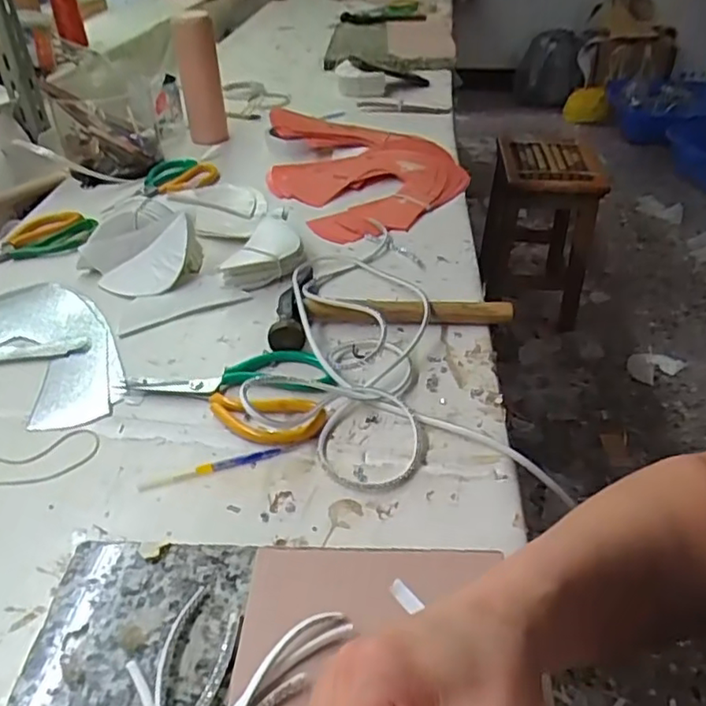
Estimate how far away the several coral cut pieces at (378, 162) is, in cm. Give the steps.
Opposite edges: (274, 132), (468, 174)
Actual size parallel to the image plane: about 29.8 cm
Size in the image = sqrt((468 - 274)^2 + (174 - 132)^2) = 198 px
Focal length: about 630 px
Distance from the camera = focal length * actual size / size in the image = 630 * 29.8 / 198 = 94.8 cm
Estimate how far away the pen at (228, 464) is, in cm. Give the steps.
Opposite edges: (138, 486), (299, 445)
Actual size parallel to the image plane: about 13.0 cm
Size in the image = sqrt((299 - 138)^2 + (486 - 445)^2) = 166 px
Distance from the camera = focal length * actual size / size in the image = 630 * 13.0 / 166 = 49.3 cm
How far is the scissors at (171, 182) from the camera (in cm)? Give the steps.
Opposite edges: (134, 211), (219, 175)
Actual size parallel to the image plane: about 13.0 cm
Size in the image = sqrt((219 - 134)^2 + (211 - 175)^2) = 92 px
Distance from the camera = focal length * actual size / size in the image = 630 * 13.0 / 92 = 89.0 cm
